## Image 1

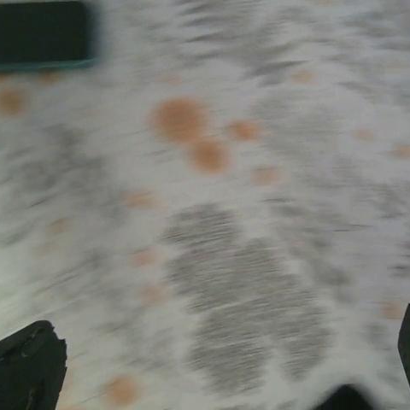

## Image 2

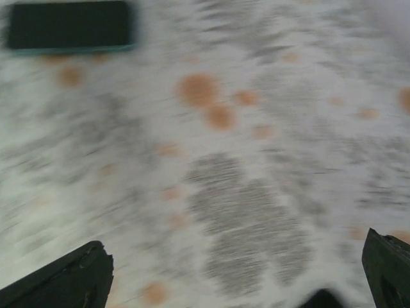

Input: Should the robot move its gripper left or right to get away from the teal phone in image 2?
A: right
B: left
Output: A
